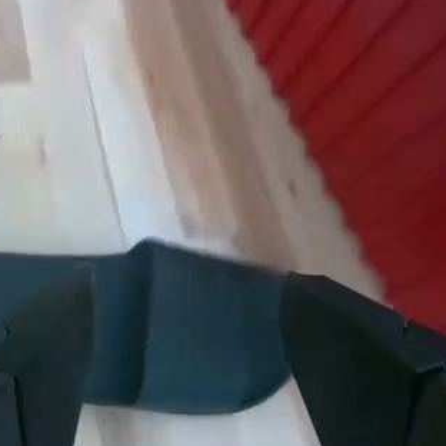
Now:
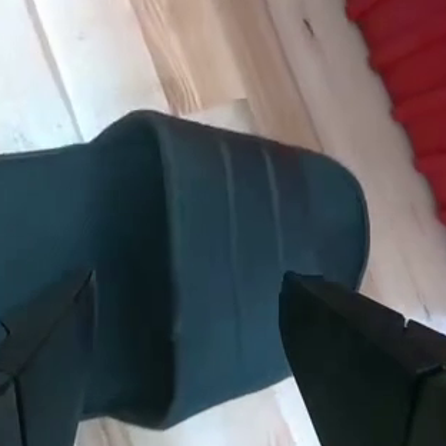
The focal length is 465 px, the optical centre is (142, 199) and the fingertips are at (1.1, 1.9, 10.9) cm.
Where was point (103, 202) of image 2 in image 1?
[126, 281]
